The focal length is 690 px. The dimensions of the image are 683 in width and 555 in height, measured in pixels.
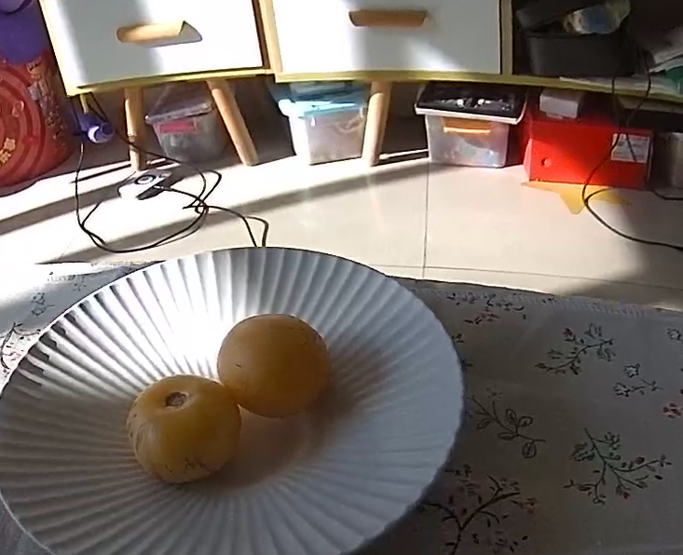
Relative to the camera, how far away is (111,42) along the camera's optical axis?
1115 mm

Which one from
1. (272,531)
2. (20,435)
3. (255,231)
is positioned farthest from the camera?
(255,231)

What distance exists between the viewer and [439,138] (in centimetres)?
120.7

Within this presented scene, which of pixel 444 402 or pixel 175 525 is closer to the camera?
pixel 175 525

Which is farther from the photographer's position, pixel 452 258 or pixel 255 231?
pixel 255 231

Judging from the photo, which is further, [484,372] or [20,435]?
[484,372]

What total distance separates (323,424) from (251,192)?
3.042ft

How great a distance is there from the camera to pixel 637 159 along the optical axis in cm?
112.9

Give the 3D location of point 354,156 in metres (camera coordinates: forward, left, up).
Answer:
(1.261, -0.028, 0.221)

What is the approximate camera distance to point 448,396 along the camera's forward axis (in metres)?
0.281

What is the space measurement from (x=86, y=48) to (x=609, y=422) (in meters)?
1.097

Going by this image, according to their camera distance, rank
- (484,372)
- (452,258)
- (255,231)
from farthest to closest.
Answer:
(255,231), (452,258), (484,372)

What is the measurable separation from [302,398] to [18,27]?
1.172 meters

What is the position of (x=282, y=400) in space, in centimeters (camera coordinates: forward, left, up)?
(29.3, 2.5, -5.3)

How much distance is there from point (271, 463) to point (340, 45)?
3.038 feet

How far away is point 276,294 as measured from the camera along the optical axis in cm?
36.1

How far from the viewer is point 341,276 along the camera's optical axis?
0.357m

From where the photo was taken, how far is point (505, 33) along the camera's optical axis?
1.048 m

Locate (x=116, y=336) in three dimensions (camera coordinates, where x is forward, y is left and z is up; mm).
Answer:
(341, 114, -28)

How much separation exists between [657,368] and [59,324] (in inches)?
12.42

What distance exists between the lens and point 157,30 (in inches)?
43.24

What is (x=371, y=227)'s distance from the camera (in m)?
1.081

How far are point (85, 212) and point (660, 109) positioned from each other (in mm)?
1018
